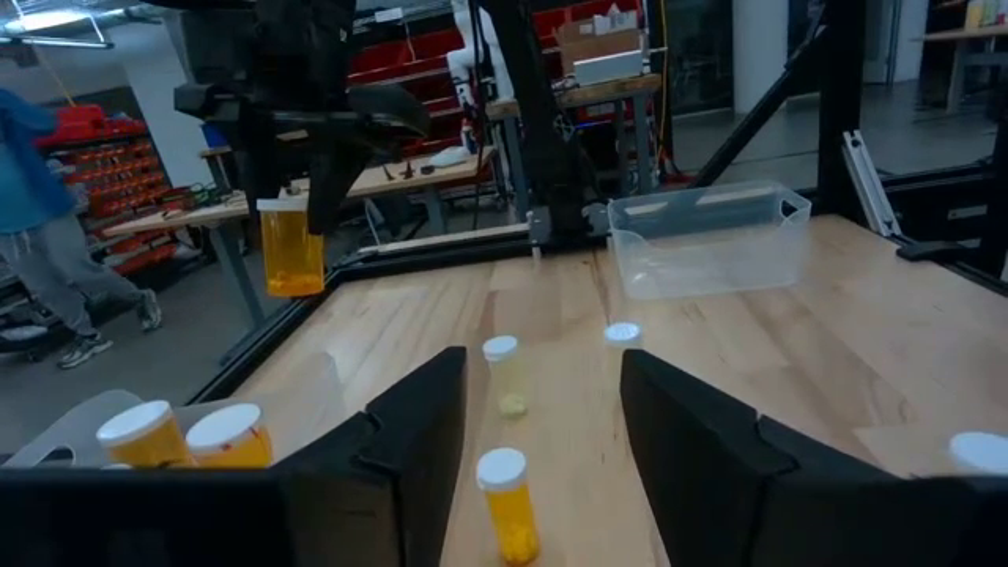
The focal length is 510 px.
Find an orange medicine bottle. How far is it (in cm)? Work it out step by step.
Pixel: (501, 463)
Edges: (490, 510), (529, 504)
Size in pixels = sqrt((529 - 490)^2 + (510 - 504)^2) = 39 px
Actual size: about 2.1 cm
Distance = focal length * actual size / size in pixels = 510 * 2.1 / 39 = 27.5 cm
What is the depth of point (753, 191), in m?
0.655
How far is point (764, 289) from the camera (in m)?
0.531
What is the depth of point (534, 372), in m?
0.459
